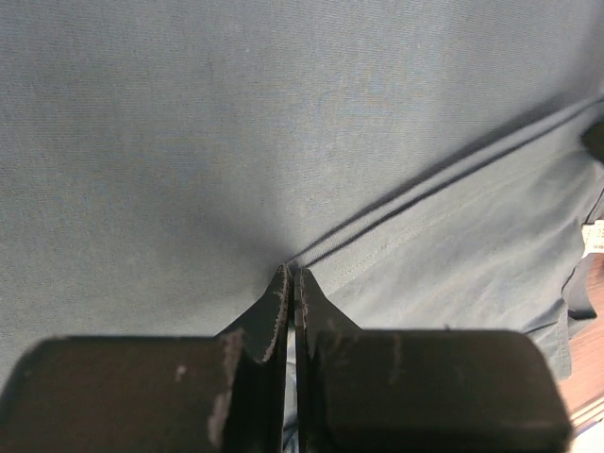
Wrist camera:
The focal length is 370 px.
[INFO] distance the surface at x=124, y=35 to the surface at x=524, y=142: 0.178 m
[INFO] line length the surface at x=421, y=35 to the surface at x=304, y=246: 0.089 m
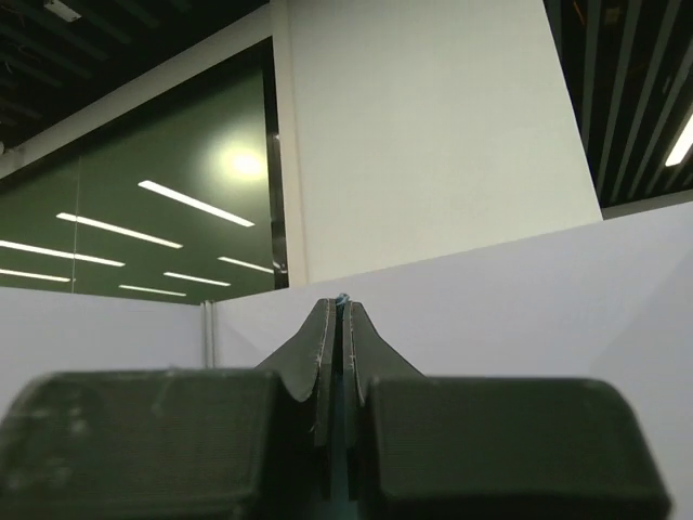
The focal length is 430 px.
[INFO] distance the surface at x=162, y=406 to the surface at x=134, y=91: 2.265 m
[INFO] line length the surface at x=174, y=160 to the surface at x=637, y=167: 2.740 m
